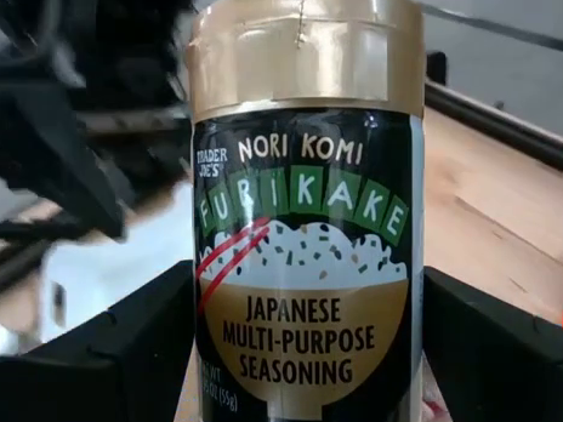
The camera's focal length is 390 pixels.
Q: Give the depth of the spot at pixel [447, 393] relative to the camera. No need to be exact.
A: It's 0.09m away.
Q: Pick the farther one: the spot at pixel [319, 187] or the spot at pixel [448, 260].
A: The spot at pixel [448, 260] is more distant.
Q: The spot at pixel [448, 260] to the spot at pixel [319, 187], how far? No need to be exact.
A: Roughly 0.37m.
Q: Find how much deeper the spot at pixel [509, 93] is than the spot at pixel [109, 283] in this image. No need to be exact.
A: My estimate is 1.28m.
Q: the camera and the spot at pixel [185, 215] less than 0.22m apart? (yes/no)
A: No.
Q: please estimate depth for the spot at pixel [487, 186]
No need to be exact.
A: It's roughly 0.44m from the lens.
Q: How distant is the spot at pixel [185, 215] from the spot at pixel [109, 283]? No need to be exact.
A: Looks like 0.14m.
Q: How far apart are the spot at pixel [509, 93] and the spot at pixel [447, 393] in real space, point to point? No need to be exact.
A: Best guess: 2.02m.
